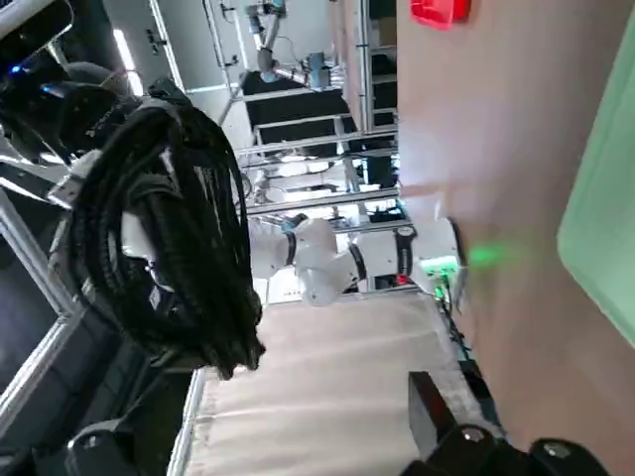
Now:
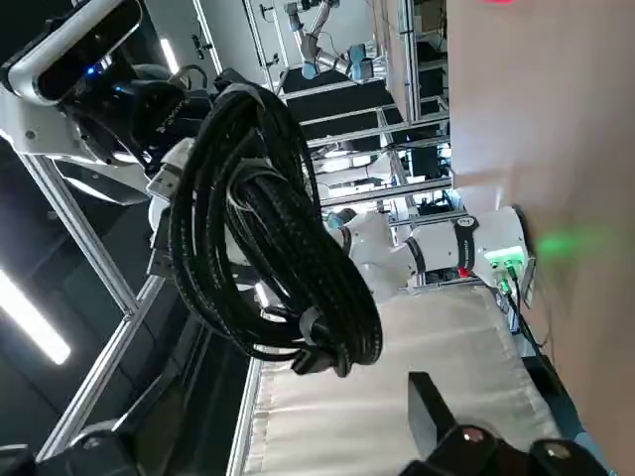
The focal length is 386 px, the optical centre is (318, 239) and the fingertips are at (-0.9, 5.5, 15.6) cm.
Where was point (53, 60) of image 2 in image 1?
out of view
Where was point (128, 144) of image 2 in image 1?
[53, 145]
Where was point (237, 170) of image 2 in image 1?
[134, 185]
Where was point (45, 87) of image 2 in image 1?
out of view
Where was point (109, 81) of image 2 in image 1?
[37, 81]
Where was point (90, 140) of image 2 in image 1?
[15, 138]
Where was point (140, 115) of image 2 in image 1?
[68, 118]
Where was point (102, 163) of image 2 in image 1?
[28, 162]
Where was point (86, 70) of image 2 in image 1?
[10, 69]
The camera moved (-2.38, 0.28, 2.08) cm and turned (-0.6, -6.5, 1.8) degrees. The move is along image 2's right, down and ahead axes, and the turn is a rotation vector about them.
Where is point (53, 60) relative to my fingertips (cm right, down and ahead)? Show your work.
In image 1: out of view, so can't triangulate
Estimated depth ≈ 24.1 cm
Right of the camera ≈ -16.8 cm
Down from the camera ≈ -11.3 cm
Offset = (right, down, depth) - fingertips = (-16.8, -11.3, 24.1) - (-0.9, 5.5, 15.6) = (-15.9, -16.8, 8.5) cm
Would closing now pinch that exact spot? no
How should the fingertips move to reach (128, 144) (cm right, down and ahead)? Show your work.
In image 1: (53, 145)
Lens distortion: small, but there's too little parallax to triangulate reliably
Estimated depth ≈ 26.2 cm
Right of the camera ≈ -13.1 cm
Down from the camera ≈ -6.6 cm
Offset = (right, down, depth) - fingertips = (-13.1, -6.6, 26.2) - (-0.9, 5.5, 15.6) = (-12.2, -12.1, 10.6) cm
Would closing now pinch that exact spot? no
